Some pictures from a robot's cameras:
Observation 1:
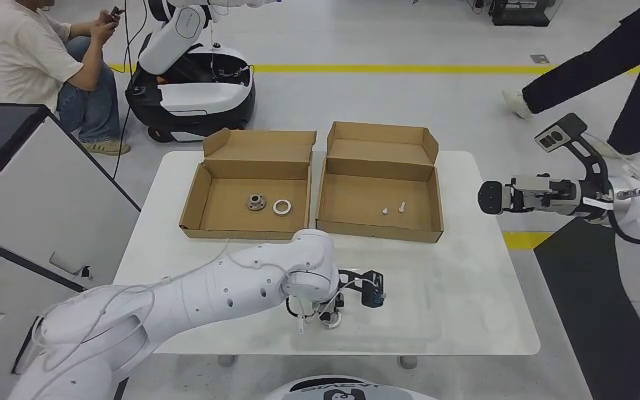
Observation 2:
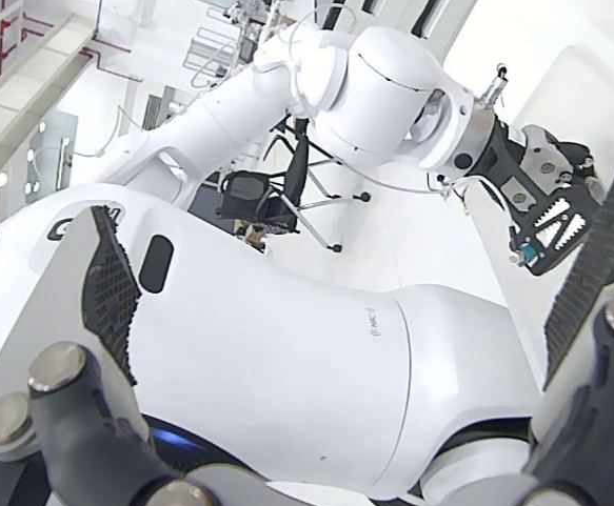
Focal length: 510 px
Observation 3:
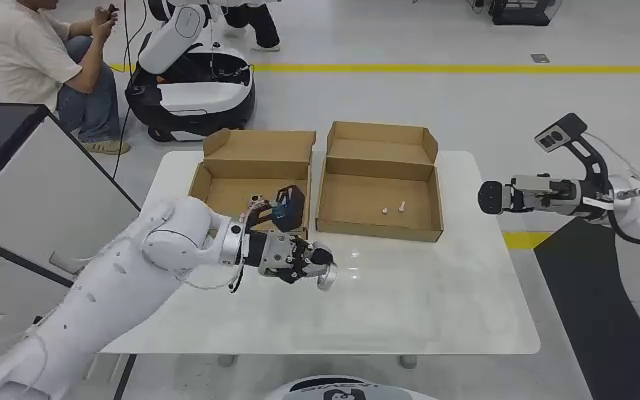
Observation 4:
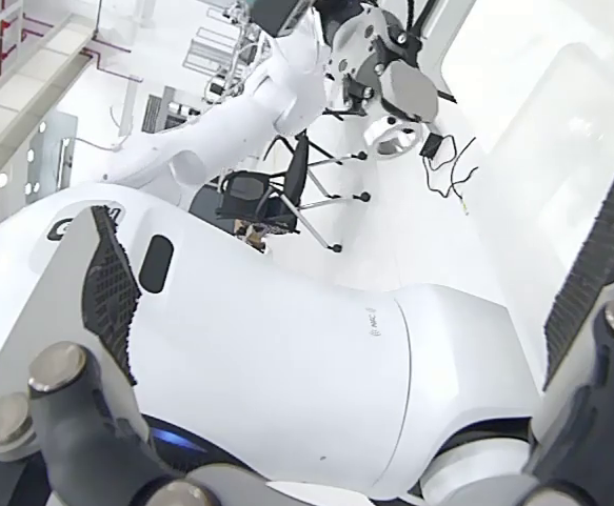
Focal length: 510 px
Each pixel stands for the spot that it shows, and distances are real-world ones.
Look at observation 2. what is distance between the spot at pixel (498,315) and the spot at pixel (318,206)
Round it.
142 inches.
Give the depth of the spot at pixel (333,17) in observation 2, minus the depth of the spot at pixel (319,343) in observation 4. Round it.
20 inches.
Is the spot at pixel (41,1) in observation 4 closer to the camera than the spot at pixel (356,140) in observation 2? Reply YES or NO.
NO.
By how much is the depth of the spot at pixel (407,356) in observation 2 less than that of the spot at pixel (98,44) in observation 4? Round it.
222 inches.
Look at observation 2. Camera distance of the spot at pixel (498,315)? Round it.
23 inches.
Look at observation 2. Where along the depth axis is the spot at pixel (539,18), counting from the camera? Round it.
24 inches.
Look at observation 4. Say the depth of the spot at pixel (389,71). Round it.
15 inches.
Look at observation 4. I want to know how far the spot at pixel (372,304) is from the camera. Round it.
22 inches.
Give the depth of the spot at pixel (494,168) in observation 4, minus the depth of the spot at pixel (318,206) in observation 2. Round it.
-140 inches.
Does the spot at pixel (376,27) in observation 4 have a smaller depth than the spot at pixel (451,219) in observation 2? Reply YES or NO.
YES.
